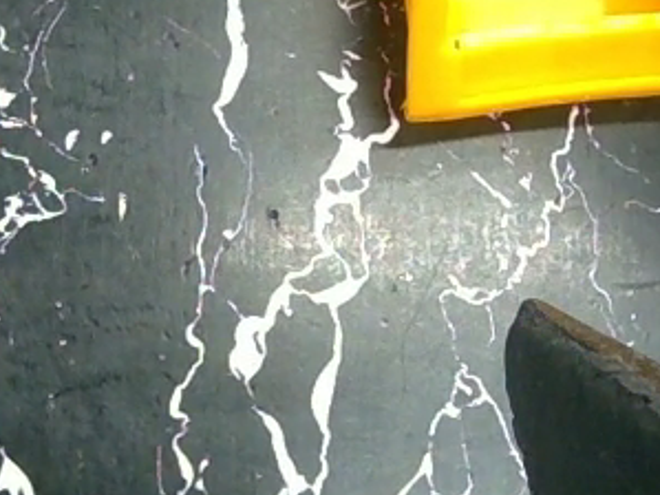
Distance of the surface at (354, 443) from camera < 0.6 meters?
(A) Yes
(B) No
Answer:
(A)
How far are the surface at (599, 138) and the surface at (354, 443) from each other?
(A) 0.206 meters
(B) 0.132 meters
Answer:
(B)
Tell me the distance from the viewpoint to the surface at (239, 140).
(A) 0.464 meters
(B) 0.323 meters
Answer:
(B)
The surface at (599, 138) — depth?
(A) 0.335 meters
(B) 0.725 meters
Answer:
(A)
